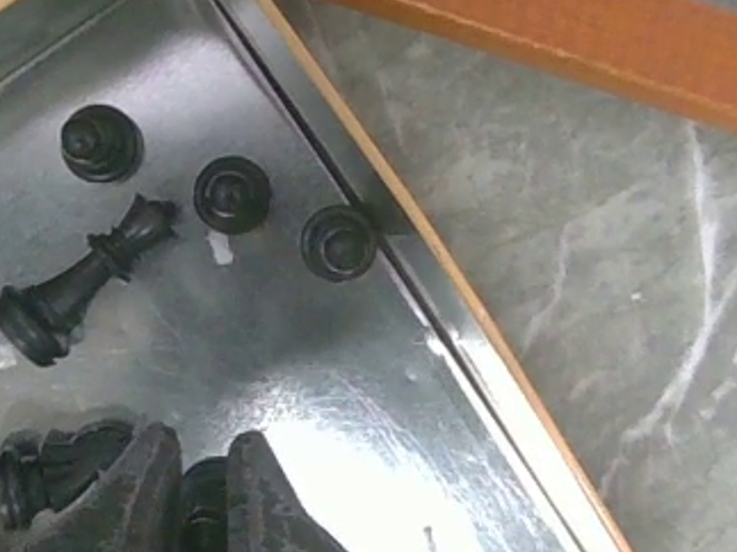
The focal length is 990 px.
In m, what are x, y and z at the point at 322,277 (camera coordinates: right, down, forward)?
(-0.010, 0.000, 0.203)

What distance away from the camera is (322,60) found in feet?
0.69

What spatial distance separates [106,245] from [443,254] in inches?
2.77

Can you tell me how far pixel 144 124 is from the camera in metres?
0.20

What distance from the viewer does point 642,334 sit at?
224 mm

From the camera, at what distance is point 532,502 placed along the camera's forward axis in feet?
0.72

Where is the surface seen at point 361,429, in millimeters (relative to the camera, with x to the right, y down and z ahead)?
(-2, 33, 213)

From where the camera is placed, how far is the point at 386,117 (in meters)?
0.21

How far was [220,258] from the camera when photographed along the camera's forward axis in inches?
8.09

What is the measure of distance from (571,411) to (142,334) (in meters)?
0.10

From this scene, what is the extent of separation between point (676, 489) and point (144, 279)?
0.417ft

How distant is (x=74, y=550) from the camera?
3.58 inches

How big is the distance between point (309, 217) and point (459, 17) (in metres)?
0.05

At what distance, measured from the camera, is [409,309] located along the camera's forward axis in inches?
8.35

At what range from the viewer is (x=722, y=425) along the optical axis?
0.23m

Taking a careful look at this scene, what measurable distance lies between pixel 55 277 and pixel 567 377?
0.369 feet

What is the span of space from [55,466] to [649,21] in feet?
0.48

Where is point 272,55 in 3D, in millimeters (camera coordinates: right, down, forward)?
(-20, -44, 202)

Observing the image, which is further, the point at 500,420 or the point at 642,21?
the point at 500,420

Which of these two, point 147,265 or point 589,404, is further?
point 589,404
